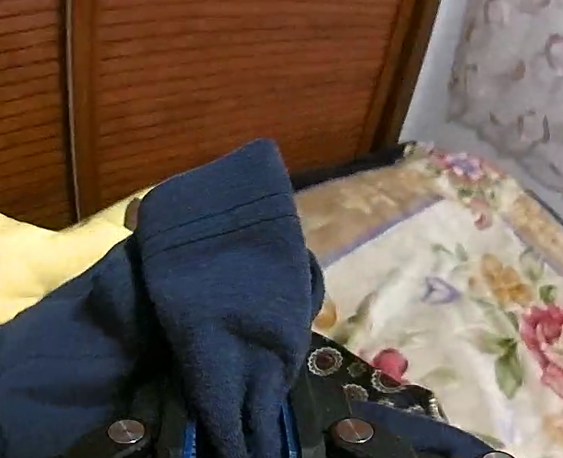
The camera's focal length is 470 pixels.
The real-world distance between the spot at [556, 75] and the spot at [255, 334] is approximately 136.5 cm.
From the lens, the spot at [551, 8] is about 106.9 cm away.
The spot at [111, 439] has a depth from the camera of 8.0 cm.
From the camera's viewpoint, the farther of the spot at [556, 75] and the spot at [255, 334] is the spot at [556, 75].
The distance between the camera and the spot at [533, 24] comes out to 112.4 cm.
The scene depth at the spot at [499, 62] is 124.3 cm.
The z-distance from the camera to the spot at [234, 252] is 11.3 cm.
